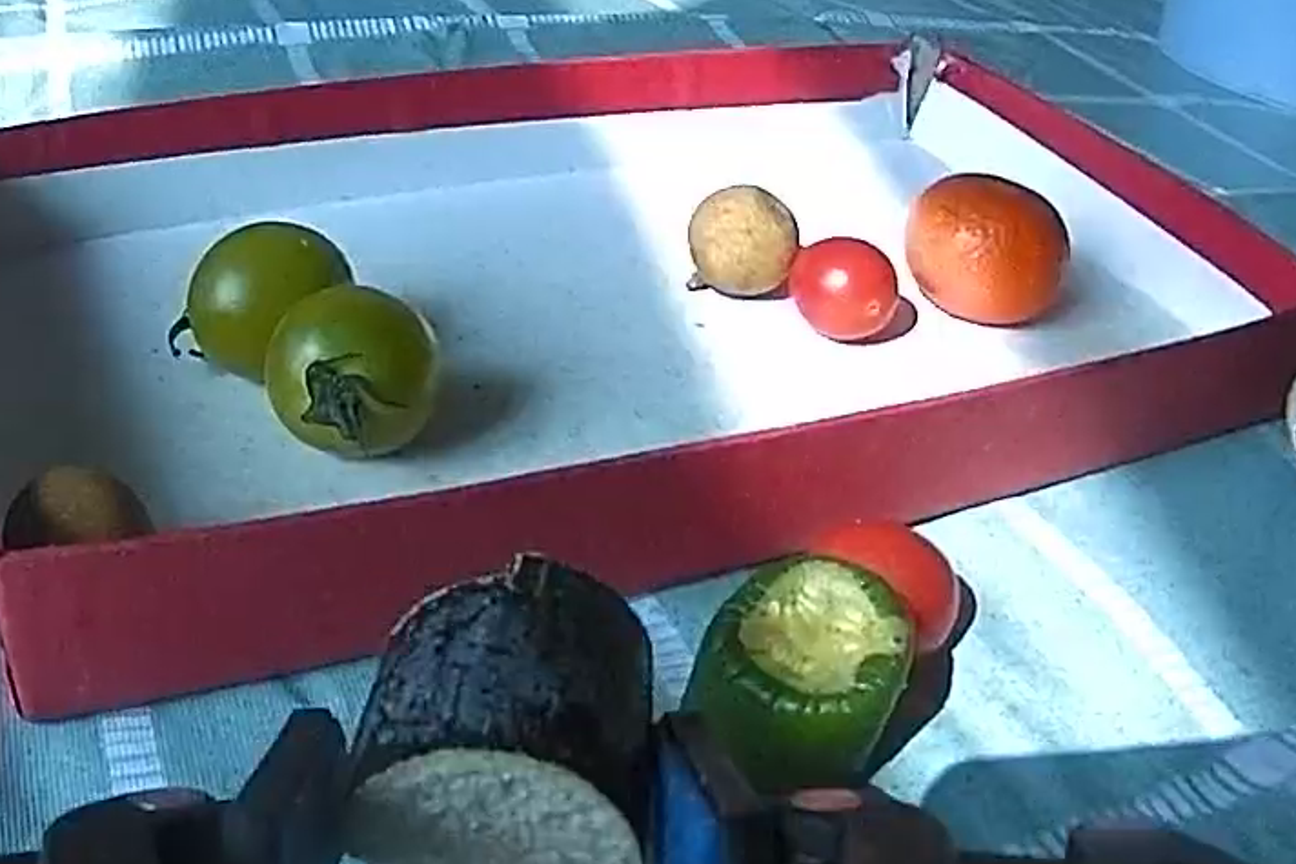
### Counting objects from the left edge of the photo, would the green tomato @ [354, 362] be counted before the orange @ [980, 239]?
Yes

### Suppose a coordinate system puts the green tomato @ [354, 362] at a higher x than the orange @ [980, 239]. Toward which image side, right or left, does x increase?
Left

